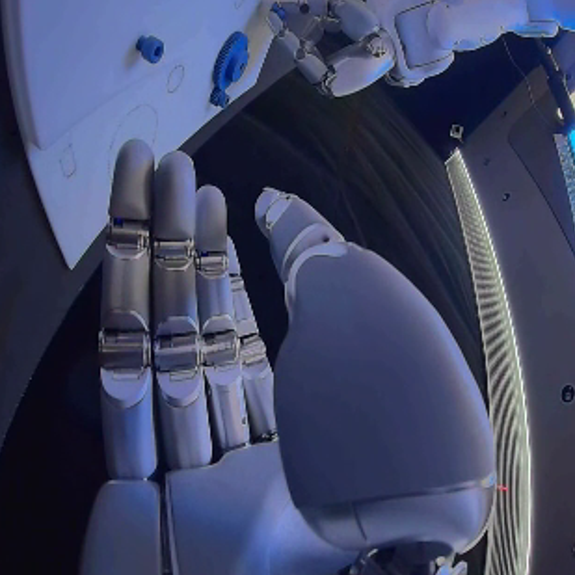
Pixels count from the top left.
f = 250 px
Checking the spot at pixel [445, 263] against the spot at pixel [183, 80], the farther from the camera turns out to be the spot at pixel [445, 263].
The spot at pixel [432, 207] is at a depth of 5.4 ft.
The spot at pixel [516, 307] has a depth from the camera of 4.3 ft.
